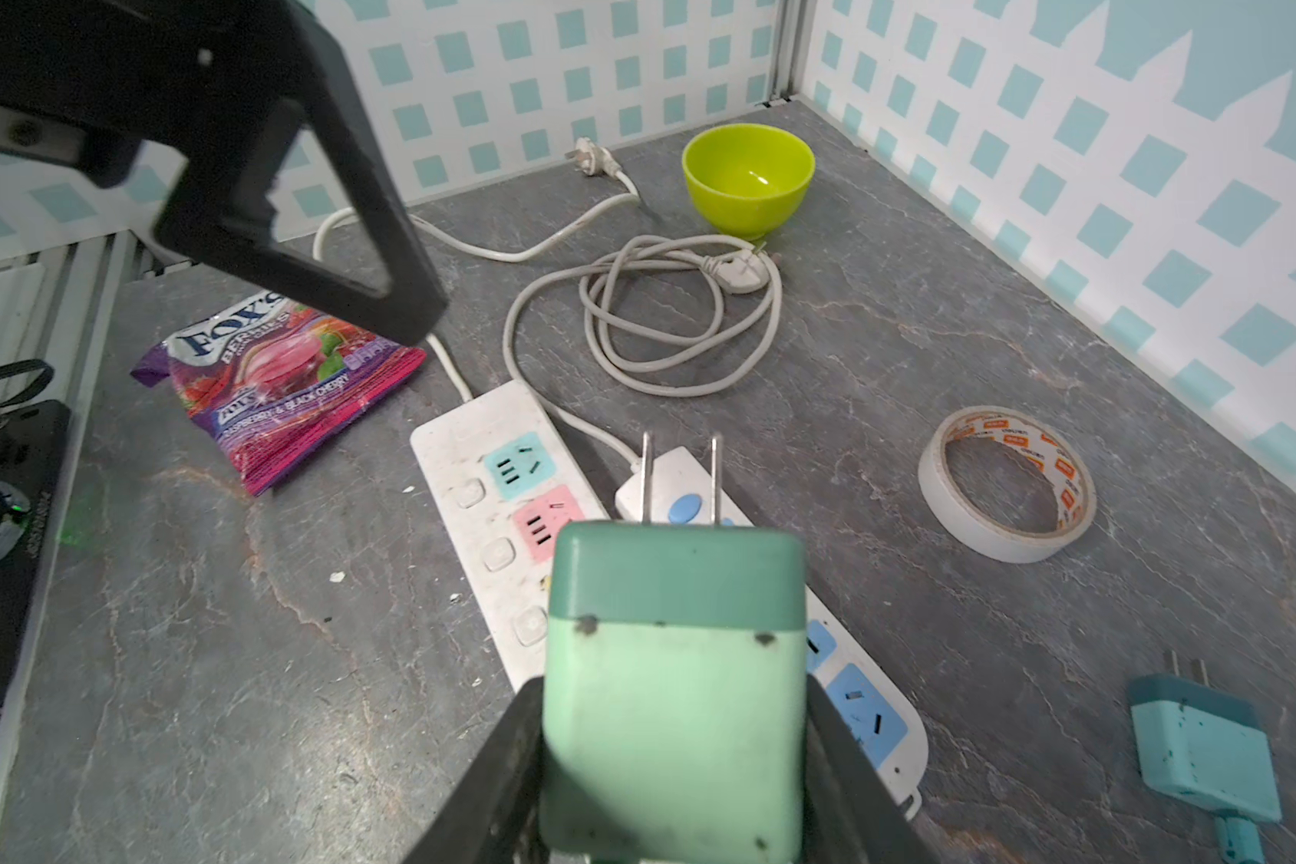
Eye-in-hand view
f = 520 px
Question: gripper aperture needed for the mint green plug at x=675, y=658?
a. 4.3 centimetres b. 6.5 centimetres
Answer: a

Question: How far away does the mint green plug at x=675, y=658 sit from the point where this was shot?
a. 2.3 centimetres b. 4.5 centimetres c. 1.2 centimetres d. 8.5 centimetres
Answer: d

